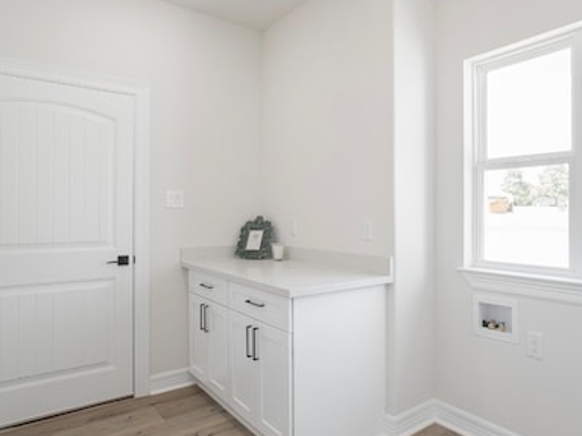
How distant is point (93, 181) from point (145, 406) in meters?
1.46

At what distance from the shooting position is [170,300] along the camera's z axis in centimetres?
326

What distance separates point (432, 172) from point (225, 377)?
1.72 metres

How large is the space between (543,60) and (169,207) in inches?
99.4

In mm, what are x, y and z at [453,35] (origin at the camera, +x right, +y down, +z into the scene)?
(943, -1057, 2403)

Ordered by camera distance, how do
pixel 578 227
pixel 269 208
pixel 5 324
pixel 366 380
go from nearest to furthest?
pixel 578 227 < pixel 366 380 < pixel 5 324 < pixel 269 208

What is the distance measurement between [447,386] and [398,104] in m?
1.64

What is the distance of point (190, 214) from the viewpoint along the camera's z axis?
3.32 metres

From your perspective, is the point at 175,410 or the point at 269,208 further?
the point at 269,208

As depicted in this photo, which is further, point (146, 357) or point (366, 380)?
point (146, 357)

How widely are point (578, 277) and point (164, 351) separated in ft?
8.66

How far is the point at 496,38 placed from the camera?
85.8 inches

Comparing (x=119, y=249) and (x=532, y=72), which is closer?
(x=532, y=72)

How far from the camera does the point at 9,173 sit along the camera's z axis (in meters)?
2.77

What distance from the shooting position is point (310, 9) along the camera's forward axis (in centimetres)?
301

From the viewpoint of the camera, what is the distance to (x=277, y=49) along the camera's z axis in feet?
11.1

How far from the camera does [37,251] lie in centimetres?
285

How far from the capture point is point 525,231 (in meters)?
2.19

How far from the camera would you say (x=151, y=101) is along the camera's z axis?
3.16m

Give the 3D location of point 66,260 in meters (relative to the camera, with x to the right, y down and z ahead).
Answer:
(-1.34, 0.25, 2.92)

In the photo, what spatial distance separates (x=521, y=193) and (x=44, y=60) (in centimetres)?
287

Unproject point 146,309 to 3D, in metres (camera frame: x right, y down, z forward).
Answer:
(-0.94, 0.60, 3.16)

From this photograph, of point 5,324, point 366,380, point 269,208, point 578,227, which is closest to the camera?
point 578,227
